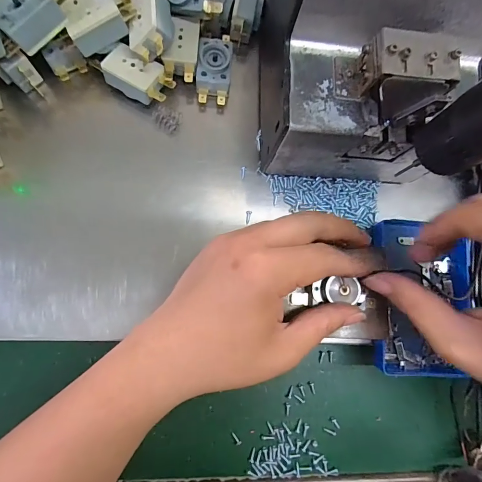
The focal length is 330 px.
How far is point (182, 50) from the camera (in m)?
0.24
